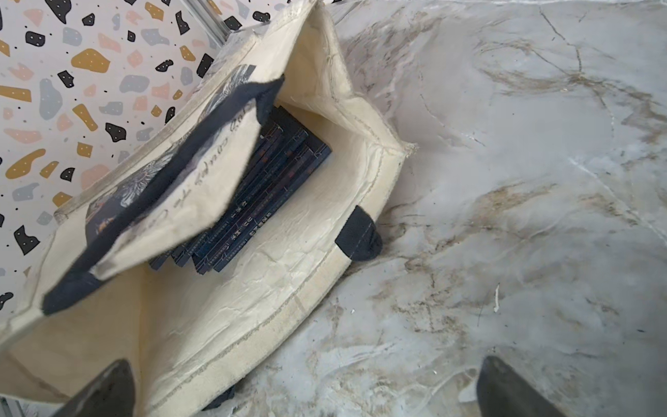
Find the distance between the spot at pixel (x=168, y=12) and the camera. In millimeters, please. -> 688 mm
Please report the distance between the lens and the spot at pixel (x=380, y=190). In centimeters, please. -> 30.5 cm
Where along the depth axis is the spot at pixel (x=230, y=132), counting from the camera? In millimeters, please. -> 221 mm
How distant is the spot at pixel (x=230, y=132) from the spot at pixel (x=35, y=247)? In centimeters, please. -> 59.1 cm
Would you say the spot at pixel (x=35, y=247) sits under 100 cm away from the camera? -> Yes
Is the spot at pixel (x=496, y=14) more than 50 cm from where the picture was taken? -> No
